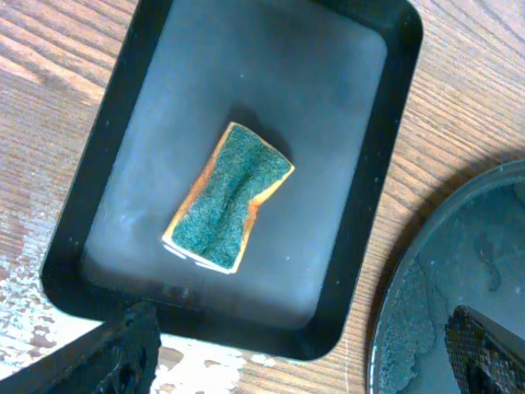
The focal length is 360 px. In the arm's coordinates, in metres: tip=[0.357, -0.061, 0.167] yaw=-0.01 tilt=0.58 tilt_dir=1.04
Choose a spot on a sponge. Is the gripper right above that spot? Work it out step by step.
Sponge: at (248, 169)
Where the gripper would land: (233, 256)
Offset right in the image ≈ 0.008 m
Offset up in the image ≈ 0.057 m
Image right, in the arm's axes = (cos(yaw), sin(yaw)) = (cos(-0.01), sin(-0.01)) = (1.000, -0.010)
Image up, in the arm's axes = (-sin(yaw), cos(yaw)) = (0.010, 1.000)
Move = offset right × image right + offset up × image up = 0.008 × (1.000, -0.010) + 0.057 × (0.010, 1.000) = (0.009, 0.057) m
New position = tip + move = (0.357, -0.061) + (0.009, 0.057) = (0.366, -0.004) m
Distance to move = √(0.009² + 0.057²) = 0.058 m
Lined up (within 0.02 m)? 0.058 ≥ 0.02, so no
